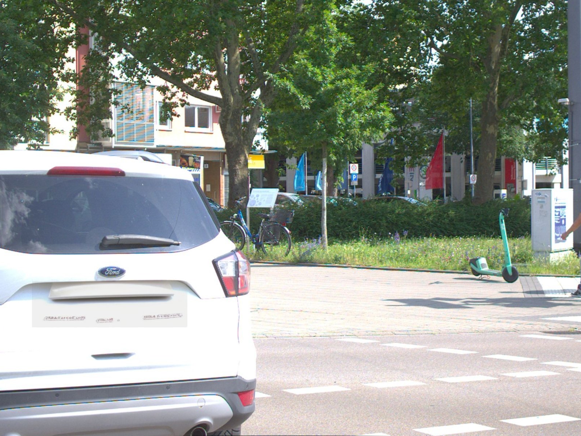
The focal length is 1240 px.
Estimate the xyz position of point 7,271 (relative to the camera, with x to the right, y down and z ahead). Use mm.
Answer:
(-1110, 209, 4865)

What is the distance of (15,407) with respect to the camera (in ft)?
15.8

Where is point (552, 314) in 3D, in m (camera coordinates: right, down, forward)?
(3.31, 1.21, 15.77)

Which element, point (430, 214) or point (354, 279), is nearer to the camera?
point (354, 279)

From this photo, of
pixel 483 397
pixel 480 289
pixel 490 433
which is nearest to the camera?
pixel 490 433

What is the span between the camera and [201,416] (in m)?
5.12

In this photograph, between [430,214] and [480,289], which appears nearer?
[480,289]

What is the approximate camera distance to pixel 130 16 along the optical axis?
3969cm

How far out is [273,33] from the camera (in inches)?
1676

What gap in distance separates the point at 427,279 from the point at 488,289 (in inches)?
62.0

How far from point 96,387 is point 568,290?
1428cm

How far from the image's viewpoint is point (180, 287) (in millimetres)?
5135

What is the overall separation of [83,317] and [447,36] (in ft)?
122

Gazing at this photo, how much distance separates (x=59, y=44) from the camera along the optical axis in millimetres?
36609

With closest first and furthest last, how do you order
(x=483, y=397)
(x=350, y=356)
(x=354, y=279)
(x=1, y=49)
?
(x=483, y=397)
(x=350, y=356)
(x=354, y=279)
(x=1, y=49)

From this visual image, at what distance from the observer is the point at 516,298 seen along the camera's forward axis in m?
17.5

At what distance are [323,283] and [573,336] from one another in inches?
254

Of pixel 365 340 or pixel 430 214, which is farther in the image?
pixel 430 214

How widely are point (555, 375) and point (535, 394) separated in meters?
1.20

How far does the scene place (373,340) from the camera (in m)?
13.2

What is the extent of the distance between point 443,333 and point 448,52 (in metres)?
29.9

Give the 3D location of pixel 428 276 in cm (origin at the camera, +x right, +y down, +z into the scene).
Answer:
(229, 96, 2071)

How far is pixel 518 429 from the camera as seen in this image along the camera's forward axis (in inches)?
307
